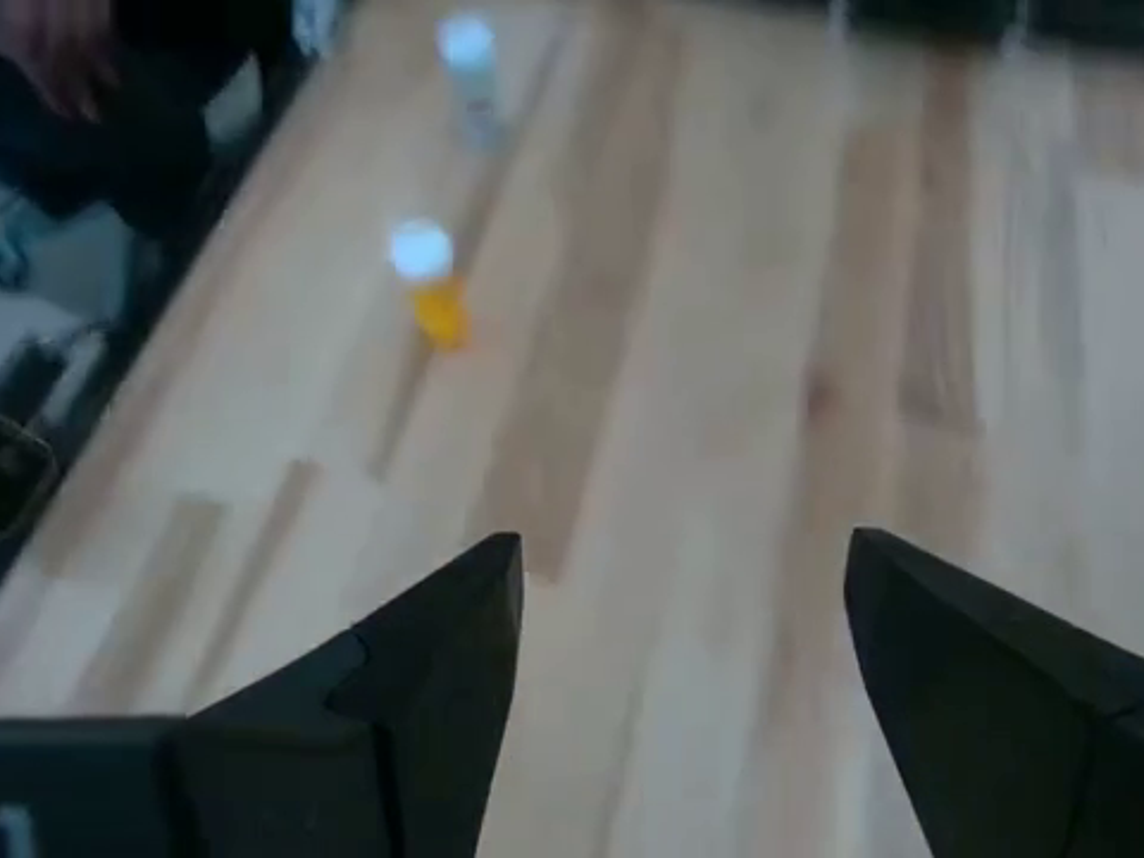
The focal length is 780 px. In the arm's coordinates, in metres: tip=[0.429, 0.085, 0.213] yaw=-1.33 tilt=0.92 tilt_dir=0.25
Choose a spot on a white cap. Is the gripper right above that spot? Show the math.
White cap: pixel (418, 239)
Spot straight below the gripper: (654, 783)
Gap right in the picture ≈ -0.099 m
Gap up in the picture ≈ 0.205 m
Picture right, in the arm's axes = (cos(yaw), sin(yaw)) = (cos(-1.33), sin(-1.33)) = (0.238, -0.971)
Picture up, in the arm's axes = (-sin(yaw), cos(yaw)) = (0.971, 0.238)
Move = gap right · picture right + gap up · picture up = -0.099 · (0.238, -0.971) + 0.205 · (0.971, 0.238) = (0.175, 0.145) m
New position = tip + move = (0.429, 0.085) + (0.175, 0.145) = (0.604, 0.230) m
Length of the move = √(0.175² + 0.145²) = 0.227 m
Lined up (within 0.02 m)? 0.227 ≥ 0.02, so no
